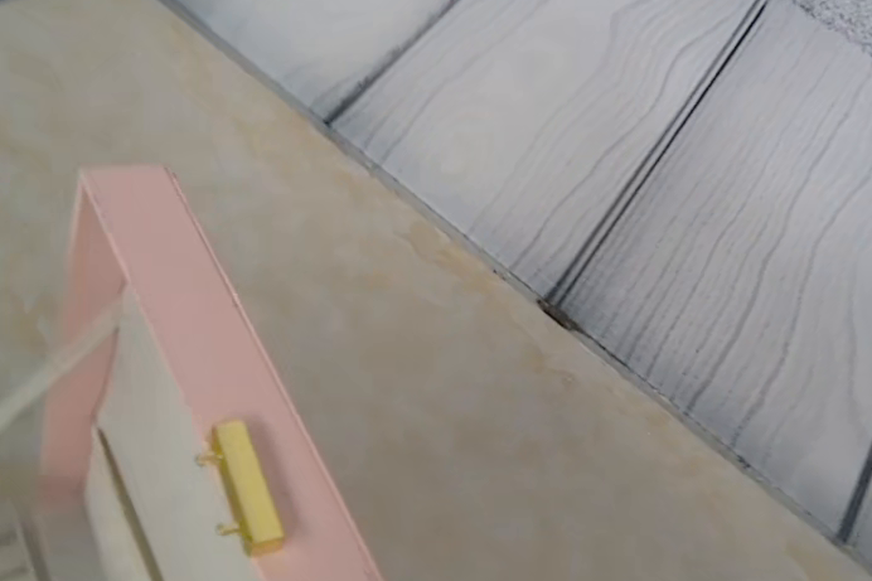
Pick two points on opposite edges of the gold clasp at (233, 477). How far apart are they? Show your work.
Physical size ≈ 3.2 cm
Edges: (217, 427), (259, 554)
Apparent size = √((259 - 217)² + (554 - 427)²) = 134 px
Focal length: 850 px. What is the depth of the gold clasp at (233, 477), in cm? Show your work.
Distance = focal length × physical size / apparent size = 850 × 3.2 / 134 = 20.3 cm
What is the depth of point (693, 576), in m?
0.463
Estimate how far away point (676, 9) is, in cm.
55.8
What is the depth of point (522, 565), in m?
0.452
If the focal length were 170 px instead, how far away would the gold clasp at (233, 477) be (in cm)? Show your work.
Distance = focal length × physical size / apparent size = 170 × 3.2 / 134 = 4.1 cm
